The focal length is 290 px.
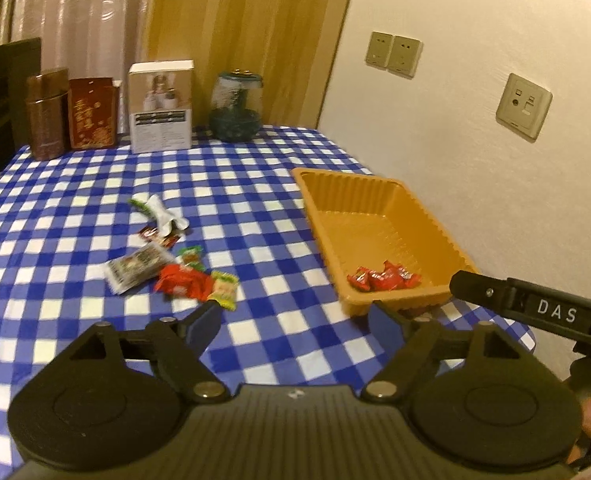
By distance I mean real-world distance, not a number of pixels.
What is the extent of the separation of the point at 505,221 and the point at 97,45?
1.70m

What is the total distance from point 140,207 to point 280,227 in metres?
0.21

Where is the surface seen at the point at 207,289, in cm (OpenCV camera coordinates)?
(-9.6, 5.4, 30.8)

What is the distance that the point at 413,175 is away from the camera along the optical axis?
564 mm

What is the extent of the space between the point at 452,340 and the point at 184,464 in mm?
84

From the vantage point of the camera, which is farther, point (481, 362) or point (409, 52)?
point (409, 52)

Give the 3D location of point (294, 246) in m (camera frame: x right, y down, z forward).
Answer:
(-0.001, 0.010, 0.412)

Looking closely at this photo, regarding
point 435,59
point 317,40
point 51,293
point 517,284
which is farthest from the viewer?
point 317,40

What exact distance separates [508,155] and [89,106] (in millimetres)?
791

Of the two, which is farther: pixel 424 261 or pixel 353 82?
pixel 353 82

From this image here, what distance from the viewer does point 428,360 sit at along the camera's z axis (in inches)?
2.85

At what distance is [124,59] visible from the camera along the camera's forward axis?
106.1 cm

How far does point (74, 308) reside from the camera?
0.25 meters

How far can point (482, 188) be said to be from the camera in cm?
42.5

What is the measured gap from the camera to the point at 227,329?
287 millimetres

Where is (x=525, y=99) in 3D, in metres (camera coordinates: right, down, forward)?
(0.357, -0.214, 0.311)

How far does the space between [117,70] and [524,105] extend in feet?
5.21

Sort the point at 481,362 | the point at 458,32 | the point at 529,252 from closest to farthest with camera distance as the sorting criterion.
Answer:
1. the point at 481,362
2. the point at 529,252
3. the point at 458,32

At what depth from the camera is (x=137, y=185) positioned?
45.5cm

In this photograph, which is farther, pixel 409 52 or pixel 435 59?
pixel 409 52

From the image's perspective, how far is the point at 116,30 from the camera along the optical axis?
3.079 feet

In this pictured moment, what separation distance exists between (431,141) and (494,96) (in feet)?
0.54

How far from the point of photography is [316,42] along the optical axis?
672mm
